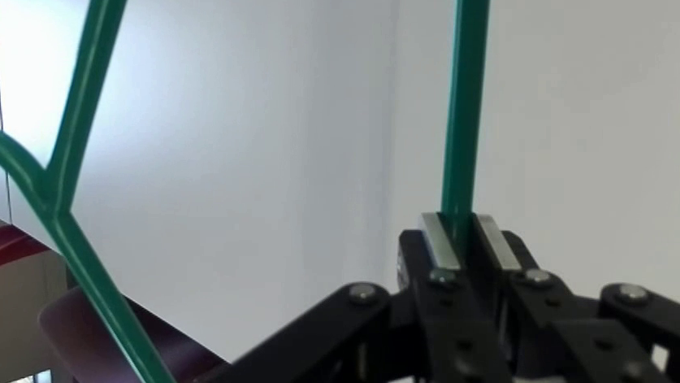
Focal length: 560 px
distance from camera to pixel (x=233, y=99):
624 mm.
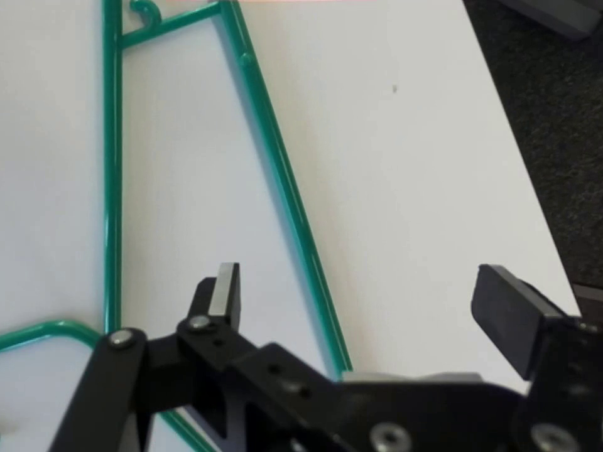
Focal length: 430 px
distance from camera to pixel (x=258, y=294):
223 mm.
